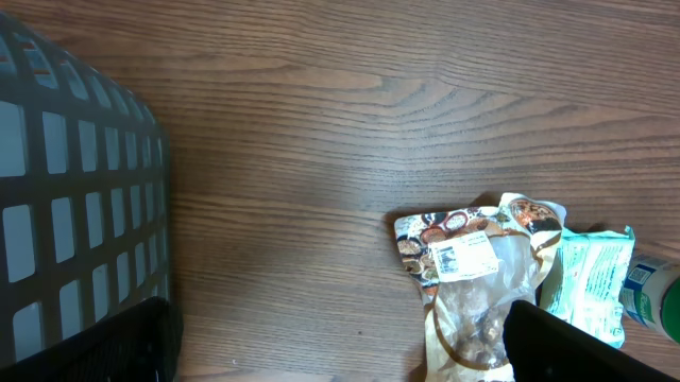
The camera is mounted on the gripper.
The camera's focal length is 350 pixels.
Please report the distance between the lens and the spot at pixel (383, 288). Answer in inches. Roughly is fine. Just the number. 13
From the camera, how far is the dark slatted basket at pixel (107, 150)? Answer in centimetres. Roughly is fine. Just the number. 19
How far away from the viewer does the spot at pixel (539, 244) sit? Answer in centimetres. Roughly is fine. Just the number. 30
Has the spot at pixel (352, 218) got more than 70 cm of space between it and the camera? nope
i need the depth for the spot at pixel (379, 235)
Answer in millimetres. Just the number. 323
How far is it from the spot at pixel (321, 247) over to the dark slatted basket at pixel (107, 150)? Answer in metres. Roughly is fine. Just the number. 0.19
